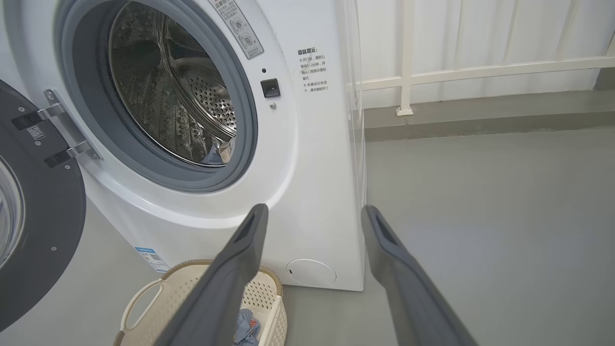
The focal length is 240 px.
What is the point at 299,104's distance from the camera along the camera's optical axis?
0.287 metres

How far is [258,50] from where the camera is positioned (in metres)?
0.278

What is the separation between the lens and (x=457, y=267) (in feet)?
1.669

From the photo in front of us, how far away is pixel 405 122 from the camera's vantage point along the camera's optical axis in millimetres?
999

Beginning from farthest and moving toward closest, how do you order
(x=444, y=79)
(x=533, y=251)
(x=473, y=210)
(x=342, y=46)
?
(x=444, y=79), (x=473, y=210), (x=533, y=251), (x=342, y=46)

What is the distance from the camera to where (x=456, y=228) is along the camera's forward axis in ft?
1.962

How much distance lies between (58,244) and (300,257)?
0.434 meters

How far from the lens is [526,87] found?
39.09 inches

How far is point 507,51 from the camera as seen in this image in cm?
89.1

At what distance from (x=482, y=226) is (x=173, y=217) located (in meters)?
0.736

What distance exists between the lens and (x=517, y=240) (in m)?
0.534

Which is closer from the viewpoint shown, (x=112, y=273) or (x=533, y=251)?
(x=533, y=251)

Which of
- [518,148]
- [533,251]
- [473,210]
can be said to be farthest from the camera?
[518,148]

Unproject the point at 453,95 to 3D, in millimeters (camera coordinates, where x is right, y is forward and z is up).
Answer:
(680, 1072, 361)

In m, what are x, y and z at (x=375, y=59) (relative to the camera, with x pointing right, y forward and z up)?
(0.299, 1.019, 0.500)

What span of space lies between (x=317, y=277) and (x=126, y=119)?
48.9 cm

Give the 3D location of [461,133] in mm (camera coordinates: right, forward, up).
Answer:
(639, 960, 166)

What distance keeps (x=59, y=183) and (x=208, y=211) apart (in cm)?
25.3

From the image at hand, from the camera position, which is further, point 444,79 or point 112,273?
point 444,79

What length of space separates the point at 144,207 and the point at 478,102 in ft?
4.308

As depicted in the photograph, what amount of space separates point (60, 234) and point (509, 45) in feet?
4.771

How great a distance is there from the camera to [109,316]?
22.58 inches
